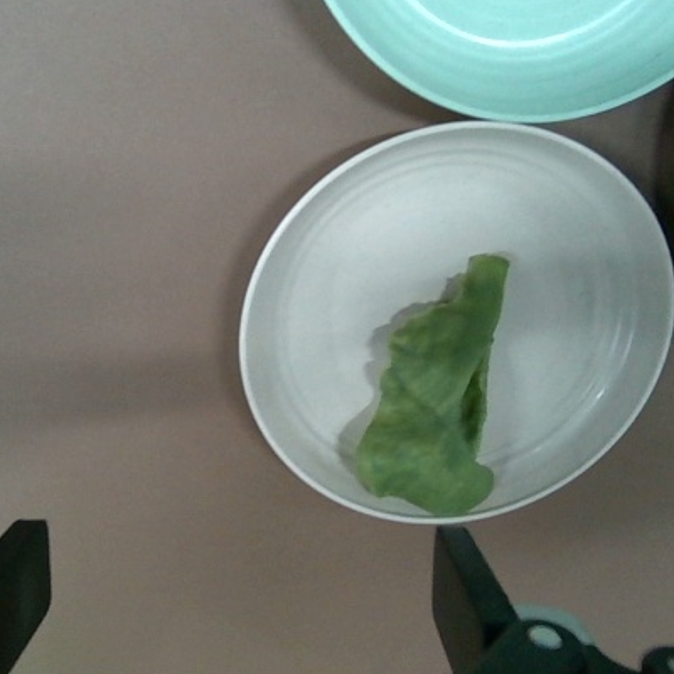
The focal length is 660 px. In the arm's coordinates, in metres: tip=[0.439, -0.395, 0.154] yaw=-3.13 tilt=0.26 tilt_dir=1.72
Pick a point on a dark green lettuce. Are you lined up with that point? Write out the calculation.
Dark green lettuce: pixel (418, 447)
Spot straight below the gripper: (247, 347)
Gap right in the picture ≈ 0.075 m
Gap up in the picture ≈ -0.047 m
Picture right, in the arm's axes = (cos(yaw), sin(yaw)) = (cos(-3.13), sin(-3.13)) = (-1.000, -0.012)
Picture up, in the arm's axes = (-sin(yaw), cos(yaw)) = (0.012, -1.000)
Move = gap right · picture right + gap up · picture up = 0.075 · (-1.000, -0.012) + (-0.047) · (0.012, -1.000) = (-0.076, 0.046) m
Goal = tip + move = (0.439, -0.395) + (-0.076, 0.046) = (0.363, -0.349) m
Distance to move = √((-0.076)² + 0.046²) = 0.089 m
Lined up (within 0.02 m)? 0.089 ≥ 0.02, so no
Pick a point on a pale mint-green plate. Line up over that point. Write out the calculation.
Pale mint-green plate: pixel (511, 9)
Spot straight below the gripper: (247, 347)
Gap right in the picture ≈ 0.112 m
Gap up in the picture ≈ 0.138 m
Picture right, in the arm's axes = (cos(yaw), sin(yaw)) = (cos(-3.13), sin(-3.13)) = (-1.000, -0.012)
Picture up, in the arm's axes = (-sin(yaw), cos(yaw)) = (0.012, -1.000)
Move = gap right · picture right + gap up · picture up = 0.112 · (-1.000, -0.012) + 0.138 · (0.012, -1.000) = (-0.110, -0.139) m
Goal = tip + move = (0.439, -0.395) + (-0.110, -0.139) = (0.329, -0.534) m
Distance to move = √((-0.110)² + (-0.139)²) = 0.177 m
Lined up before the move (within 0.02 m)? 0.177 ≥ 0.02, so no
